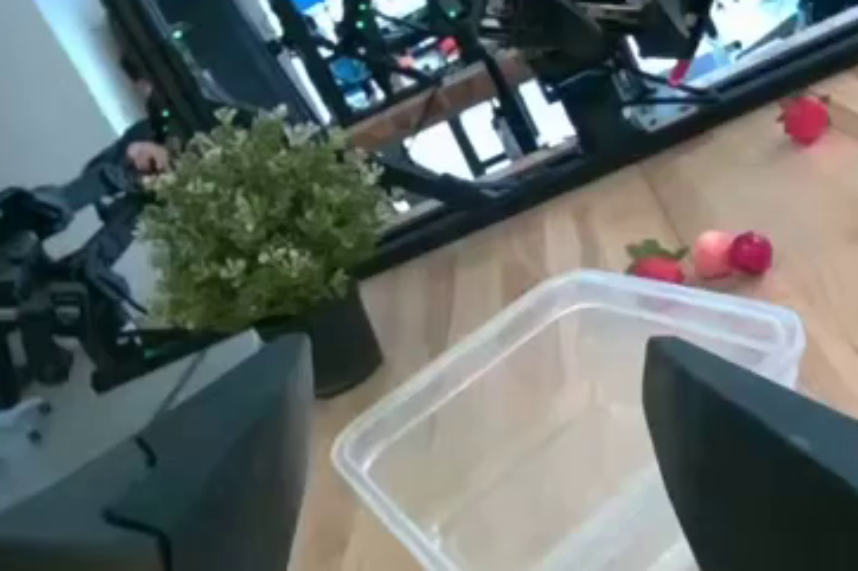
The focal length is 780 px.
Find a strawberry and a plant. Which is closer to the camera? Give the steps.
Strawberry: at (804, 110), depth ≈ 59.9 cm
Plant: at (264, 214), depth ≈ 50.4 cm
Depths: 50.4 < 59.9
Closer to the camera: plant
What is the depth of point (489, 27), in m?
0.551
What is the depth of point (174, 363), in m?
0.877
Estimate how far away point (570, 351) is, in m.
0.447
